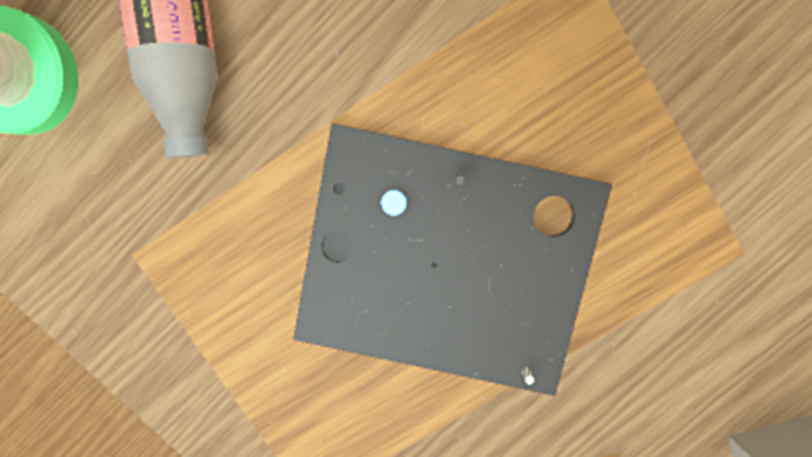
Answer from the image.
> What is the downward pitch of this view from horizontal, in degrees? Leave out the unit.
83
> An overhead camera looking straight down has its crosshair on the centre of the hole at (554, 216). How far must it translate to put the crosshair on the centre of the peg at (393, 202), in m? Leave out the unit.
0.122
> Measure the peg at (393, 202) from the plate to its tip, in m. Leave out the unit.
0.008
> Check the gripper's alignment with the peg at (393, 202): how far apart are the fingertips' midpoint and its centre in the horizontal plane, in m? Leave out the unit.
0.073
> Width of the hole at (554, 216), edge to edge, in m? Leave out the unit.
0.031
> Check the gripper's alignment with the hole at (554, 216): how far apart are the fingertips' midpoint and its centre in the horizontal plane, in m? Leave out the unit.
0.097
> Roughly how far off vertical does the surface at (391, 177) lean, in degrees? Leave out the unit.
90
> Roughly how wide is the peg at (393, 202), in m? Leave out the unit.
0.018
